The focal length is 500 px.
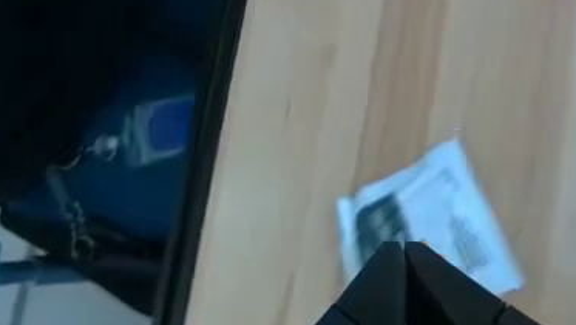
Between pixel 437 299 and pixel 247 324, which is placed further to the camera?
pixel 247 324

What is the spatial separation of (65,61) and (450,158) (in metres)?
0.41

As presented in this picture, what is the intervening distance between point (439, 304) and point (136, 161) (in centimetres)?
43.3

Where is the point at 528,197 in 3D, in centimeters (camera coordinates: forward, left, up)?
(14.1, -7.1, -1.0)

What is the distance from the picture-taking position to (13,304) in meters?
1.47

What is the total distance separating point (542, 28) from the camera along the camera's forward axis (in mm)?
147

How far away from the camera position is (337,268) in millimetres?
177

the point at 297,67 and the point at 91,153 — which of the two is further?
the point at 91,153

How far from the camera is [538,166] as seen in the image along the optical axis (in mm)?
141

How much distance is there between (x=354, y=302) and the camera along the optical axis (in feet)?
0.24

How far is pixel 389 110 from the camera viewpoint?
0.18m

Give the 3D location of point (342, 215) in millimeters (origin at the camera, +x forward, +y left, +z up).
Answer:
(178, -20, -19)

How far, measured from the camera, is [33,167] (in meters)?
0.51

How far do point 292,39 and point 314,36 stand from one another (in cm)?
1.1

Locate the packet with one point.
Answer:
[437, 222]

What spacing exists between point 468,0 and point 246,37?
0.10 m

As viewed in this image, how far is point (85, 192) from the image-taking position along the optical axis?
510 millimetres

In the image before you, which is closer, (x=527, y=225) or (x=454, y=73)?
(x=527, y=225)
